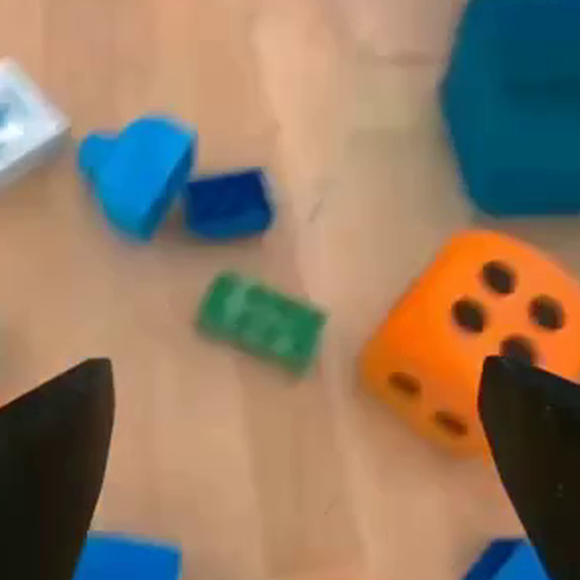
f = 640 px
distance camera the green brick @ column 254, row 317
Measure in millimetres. 332 mm
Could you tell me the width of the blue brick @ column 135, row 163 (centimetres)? 6.2 cm
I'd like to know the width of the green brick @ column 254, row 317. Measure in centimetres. 3.4 cm
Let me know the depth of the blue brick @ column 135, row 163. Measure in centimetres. 35.3 cm
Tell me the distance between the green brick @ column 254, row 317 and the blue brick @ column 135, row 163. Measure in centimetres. 10.8 cm
